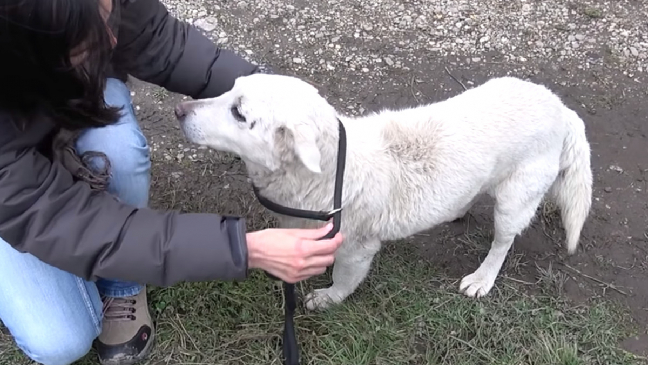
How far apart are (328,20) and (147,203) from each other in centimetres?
196

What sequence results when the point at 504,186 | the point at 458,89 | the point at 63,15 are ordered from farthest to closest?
the point at 458,89 → the point at 504,186 → the point at 63,15

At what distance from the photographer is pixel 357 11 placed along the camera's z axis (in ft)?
13.6

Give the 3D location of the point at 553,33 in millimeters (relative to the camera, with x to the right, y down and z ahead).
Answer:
(1457, -944, 4055)

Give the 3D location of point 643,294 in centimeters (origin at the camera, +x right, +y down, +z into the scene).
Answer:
(148, 52, 295)

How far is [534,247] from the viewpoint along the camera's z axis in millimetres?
3158

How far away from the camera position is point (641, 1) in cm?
427

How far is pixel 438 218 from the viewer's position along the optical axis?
260 centimetres

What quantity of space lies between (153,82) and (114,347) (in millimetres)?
1100

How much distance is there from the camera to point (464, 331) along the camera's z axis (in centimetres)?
279

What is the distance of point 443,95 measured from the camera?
146 inches

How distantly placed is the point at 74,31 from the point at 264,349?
5.09 ft

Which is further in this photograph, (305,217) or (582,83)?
(582,83)

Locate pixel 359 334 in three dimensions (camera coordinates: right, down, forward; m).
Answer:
(0.15, 0.64, 2.70)

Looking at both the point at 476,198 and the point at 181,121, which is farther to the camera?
the point at 476,198

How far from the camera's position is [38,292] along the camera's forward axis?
7.45 ft

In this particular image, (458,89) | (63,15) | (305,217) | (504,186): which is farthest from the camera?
(458,89)

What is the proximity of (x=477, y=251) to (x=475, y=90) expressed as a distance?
872mm

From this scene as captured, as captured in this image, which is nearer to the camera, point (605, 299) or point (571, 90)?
point (605, 299)

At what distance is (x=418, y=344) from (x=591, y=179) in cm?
104

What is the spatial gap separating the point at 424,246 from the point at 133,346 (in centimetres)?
141

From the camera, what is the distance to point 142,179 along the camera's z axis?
2490 millimetres

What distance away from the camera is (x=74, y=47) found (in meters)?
1.66
